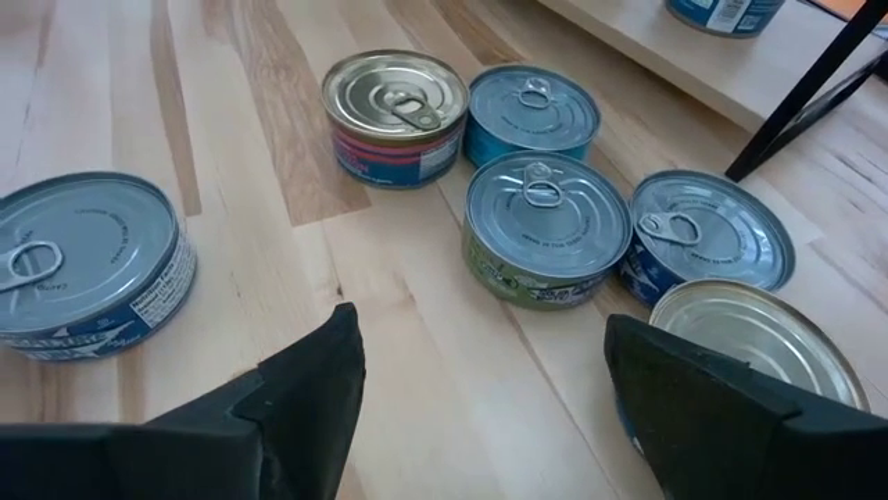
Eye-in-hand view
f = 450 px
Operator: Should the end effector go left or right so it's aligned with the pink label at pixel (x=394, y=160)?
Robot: left
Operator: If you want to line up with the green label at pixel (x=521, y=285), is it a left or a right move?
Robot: right
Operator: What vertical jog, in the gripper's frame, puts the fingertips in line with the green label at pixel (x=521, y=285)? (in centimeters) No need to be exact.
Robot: down by 3 cm
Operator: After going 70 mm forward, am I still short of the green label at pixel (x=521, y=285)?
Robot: yes
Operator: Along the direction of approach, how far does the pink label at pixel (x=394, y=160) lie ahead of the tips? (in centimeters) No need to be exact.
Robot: 16 cm
